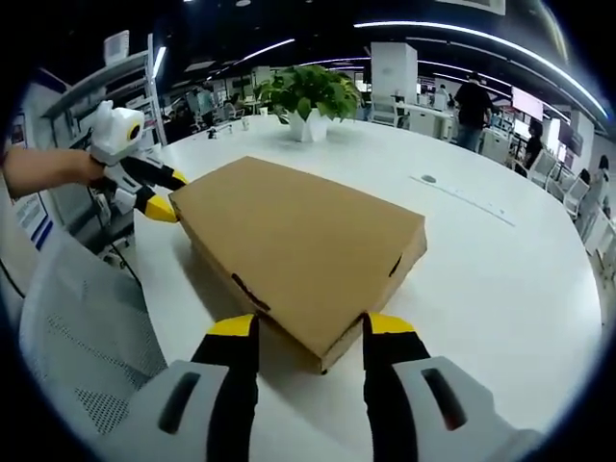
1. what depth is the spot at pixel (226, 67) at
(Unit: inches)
About 182.8 inches.
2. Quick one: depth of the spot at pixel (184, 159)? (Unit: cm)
About 74.8 centimetres.
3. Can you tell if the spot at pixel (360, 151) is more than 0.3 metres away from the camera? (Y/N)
Y.
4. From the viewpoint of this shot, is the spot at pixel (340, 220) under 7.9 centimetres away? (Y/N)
N.
